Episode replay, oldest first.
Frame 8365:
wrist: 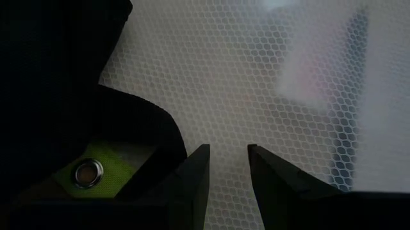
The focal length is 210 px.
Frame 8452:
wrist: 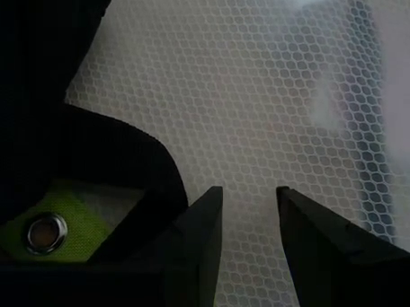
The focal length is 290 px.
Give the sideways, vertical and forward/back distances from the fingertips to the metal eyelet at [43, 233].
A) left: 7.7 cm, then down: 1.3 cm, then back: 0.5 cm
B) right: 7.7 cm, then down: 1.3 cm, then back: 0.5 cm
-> A) left: 7.7 cm, then down: 1.3 cm, then back: 0.5 cm
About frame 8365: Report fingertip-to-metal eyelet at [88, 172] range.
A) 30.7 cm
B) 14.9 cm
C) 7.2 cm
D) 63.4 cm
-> C) 7.2 cm
